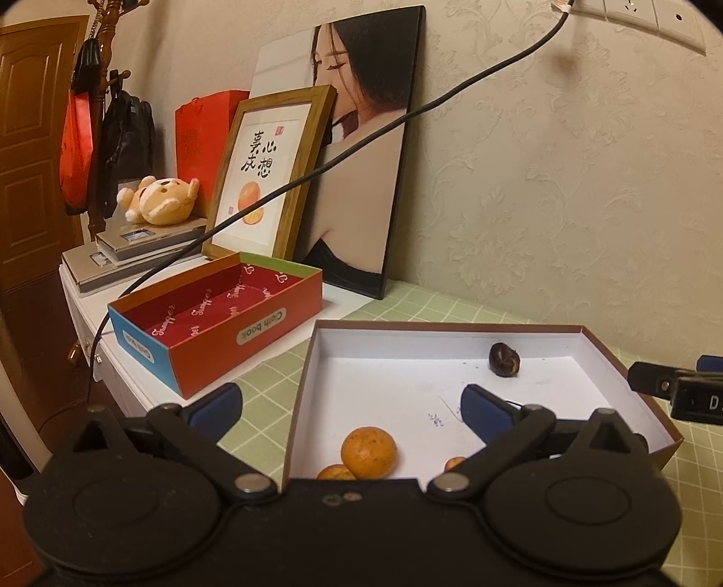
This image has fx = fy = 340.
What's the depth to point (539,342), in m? I'd say 0.357 meters.
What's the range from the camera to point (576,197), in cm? Maybe 37.9 centimeters.
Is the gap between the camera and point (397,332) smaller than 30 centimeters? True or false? false
